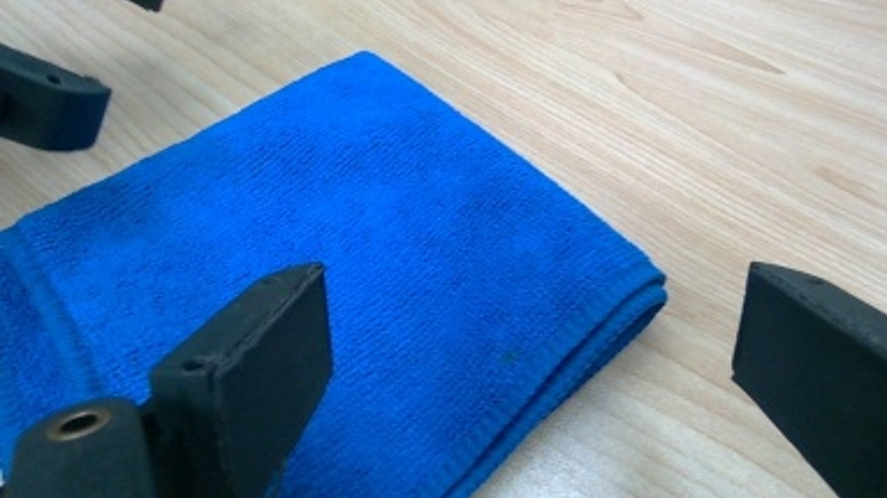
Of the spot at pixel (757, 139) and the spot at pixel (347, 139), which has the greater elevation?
the spot at pixel (347, 139)
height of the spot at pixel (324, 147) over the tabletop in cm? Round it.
~2 cm
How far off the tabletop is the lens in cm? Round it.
~14 cm
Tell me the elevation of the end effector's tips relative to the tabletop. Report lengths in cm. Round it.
~4 cm
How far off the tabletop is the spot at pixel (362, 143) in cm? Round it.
~2 cm
